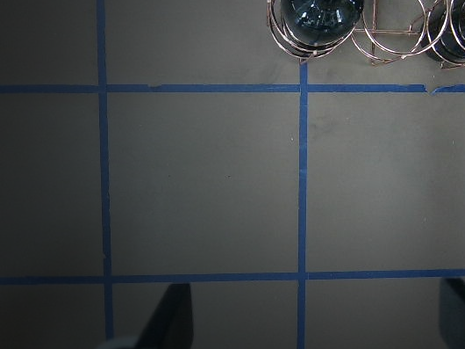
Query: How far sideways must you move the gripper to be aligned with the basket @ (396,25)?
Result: right: 12.6 centimeters
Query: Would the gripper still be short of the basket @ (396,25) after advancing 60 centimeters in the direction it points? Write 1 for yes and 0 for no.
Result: 0
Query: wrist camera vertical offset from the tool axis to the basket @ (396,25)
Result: up: 16.5 centimeters
